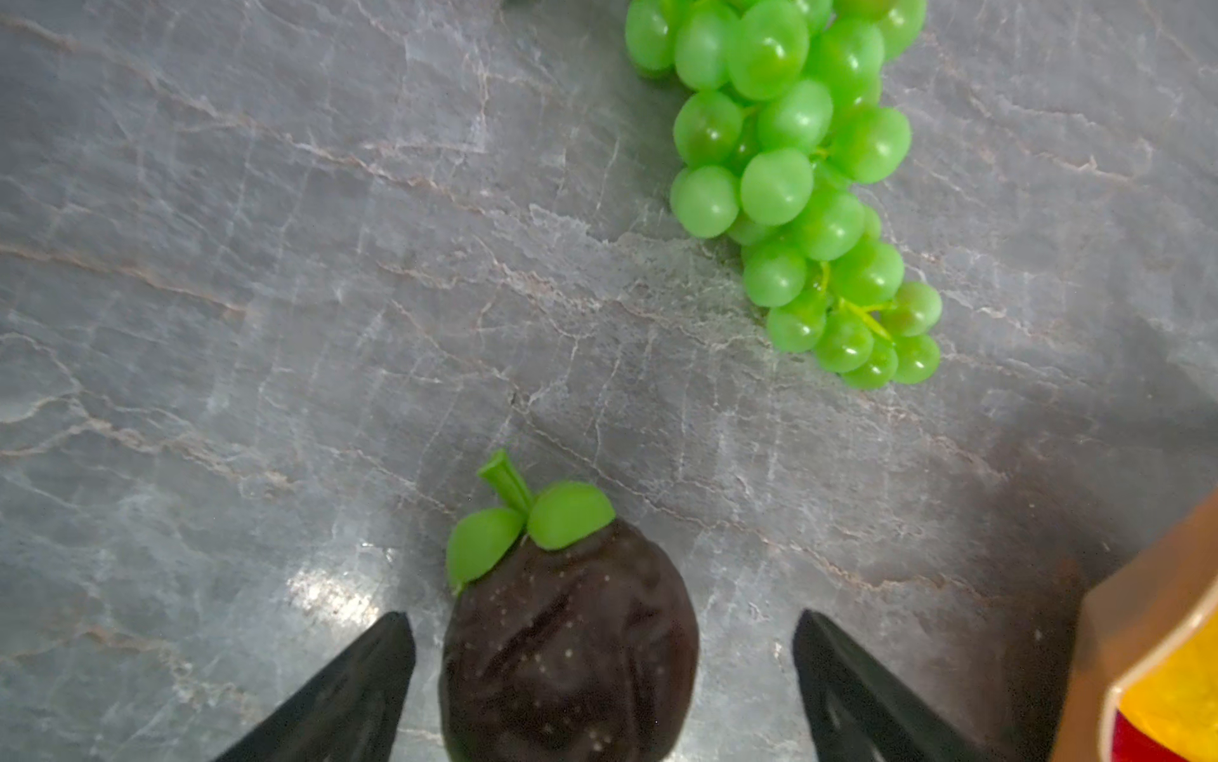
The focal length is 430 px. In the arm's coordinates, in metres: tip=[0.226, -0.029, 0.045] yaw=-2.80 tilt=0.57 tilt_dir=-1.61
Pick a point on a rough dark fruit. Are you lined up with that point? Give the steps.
Rough dark fruit: at (573, 630)
Spot straight below the gripper: (601, 634)
Offset right in the image ~ -0.007 m
Offset up in the image ~ 0.005 m
Image right, in the arm's axes = (cos(yaw), sin(yaw)) = (cos(-2.80), sin(-2.80)) = (-0.942, -0.335)
Image up, in the arm's axes = (-sin(yaw), cos(yaw)) = (0.335, -0.942)
Move = offset right * image right + offset up * image up = -0.007 * (-0.942, -0.335) + 0.005 * (0.335, -0.942) = (0.008, -0.002) m
Target = tip + move = (0.226, -0.029) + (0.008, -0.002) = (0.234, -0.031) m
Distance to move = sqrt(0.008**2 + (-0.002)**2) = 0.008 m
Lined up (within 0.02 m)? 0.008 < 0.02, so yes
